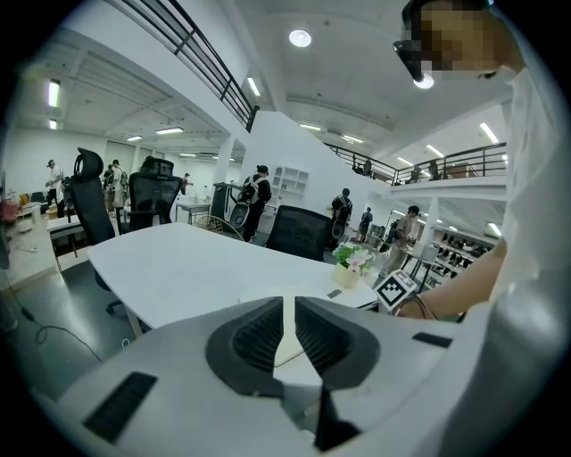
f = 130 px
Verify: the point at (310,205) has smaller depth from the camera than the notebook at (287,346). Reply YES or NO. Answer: NO
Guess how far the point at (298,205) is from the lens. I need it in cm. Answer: 382.2 cm
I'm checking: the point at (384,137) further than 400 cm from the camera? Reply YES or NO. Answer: YES
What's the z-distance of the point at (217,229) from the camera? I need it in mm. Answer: 2954 mm
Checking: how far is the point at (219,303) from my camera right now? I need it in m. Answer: 0.307 m
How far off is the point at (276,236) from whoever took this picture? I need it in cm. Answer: 114.5 cm
